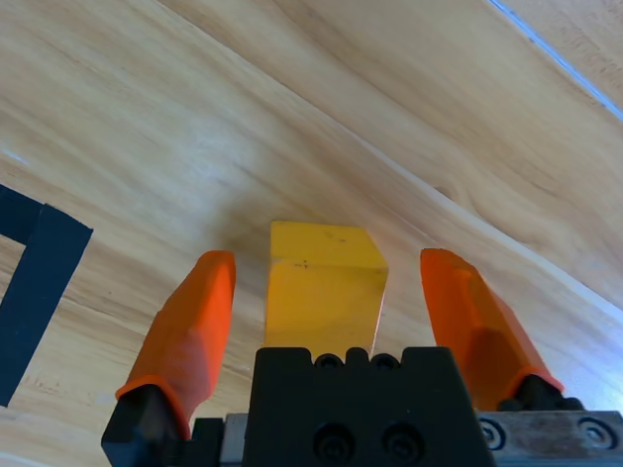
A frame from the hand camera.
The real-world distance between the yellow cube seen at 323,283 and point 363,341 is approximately 2.6 cm.
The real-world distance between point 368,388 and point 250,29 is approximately 12.4 cm.
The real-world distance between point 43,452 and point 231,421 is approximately 17.6 cm.
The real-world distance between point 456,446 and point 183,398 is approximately 6.1 cm.
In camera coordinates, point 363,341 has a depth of 13.1 cm.
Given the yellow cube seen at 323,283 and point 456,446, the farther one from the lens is the yellow cube seen at 323,283.
